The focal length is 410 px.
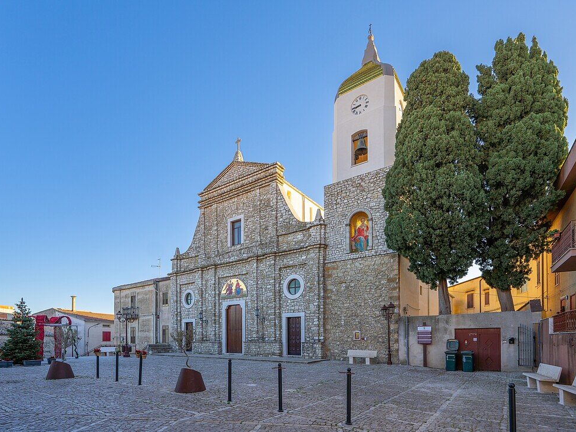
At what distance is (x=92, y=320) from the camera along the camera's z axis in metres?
40.4

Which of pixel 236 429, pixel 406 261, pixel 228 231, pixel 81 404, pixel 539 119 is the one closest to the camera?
pixel 236 429

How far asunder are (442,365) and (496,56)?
488 inches

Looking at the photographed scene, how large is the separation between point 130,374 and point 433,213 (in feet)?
40.4

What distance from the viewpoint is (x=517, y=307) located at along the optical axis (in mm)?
33799

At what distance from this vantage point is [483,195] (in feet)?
49.4

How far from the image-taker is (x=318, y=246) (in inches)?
853

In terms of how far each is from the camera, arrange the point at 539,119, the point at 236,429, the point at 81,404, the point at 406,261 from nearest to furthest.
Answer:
1. the point at 236,429
2. the point at 81,404
3. the point at 539,119
4. the point at 406,261

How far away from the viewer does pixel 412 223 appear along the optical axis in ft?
52.9

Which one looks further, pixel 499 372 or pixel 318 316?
pixel 318 316

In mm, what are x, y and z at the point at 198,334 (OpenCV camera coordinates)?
(-5842, 7767, 26823)

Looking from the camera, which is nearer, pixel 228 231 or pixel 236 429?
pixel 236 429

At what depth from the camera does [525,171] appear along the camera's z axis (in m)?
14.6

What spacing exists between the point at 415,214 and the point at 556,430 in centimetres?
990

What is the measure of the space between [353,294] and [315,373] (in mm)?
6018

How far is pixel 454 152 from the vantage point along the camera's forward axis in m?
15.8

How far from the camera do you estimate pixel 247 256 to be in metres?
25.0

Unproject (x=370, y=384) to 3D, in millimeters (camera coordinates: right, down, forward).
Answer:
(2309, 4738, 11674)

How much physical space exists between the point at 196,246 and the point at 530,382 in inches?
878

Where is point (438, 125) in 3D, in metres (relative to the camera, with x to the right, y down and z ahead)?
(5.81, -3.48, 16.14)

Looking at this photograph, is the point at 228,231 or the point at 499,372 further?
the point at 228,231

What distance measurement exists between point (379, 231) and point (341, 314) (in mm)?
4498

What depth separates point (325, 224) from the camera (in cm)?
2190
